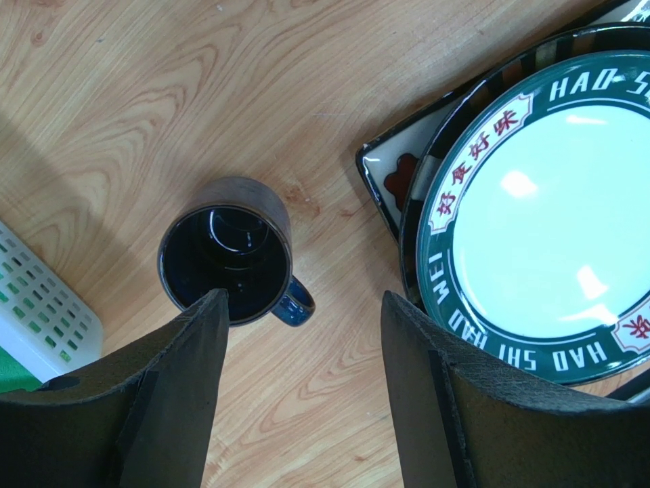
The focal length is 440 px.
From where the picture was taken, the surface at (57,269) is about 28.2 cm away.
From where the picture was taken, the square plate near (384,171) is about 26.2 cm away.
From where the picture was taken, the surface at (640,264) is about 28.8 cm away.
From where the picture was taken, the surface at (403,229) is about 25.3 cm away.
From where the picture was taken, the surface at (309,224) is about 28.7 cm away.
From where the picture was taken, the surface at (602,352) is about 29.5 cm away.
